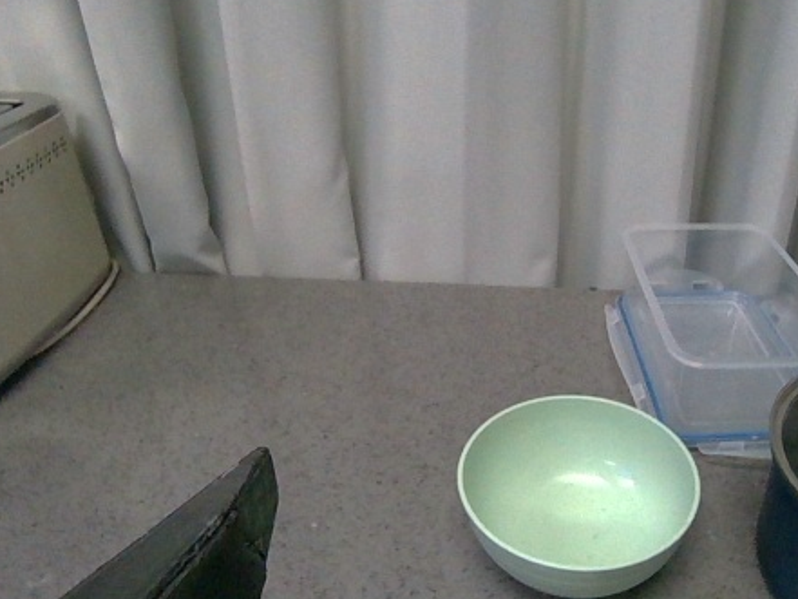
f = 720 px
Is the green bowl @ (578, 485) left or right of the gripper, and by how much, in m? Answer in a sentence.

The lateral move that lines the hand up with the green bowl is 0.040 m to the right.

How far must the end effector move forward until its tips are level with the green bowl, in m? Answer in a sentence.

The approach-axis offset between the TCP and the green bowl is 0.263 m.

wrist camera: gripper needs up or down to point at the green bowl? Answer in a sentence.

To face the green bowl head-on, the arm should shift in its camera frame down.

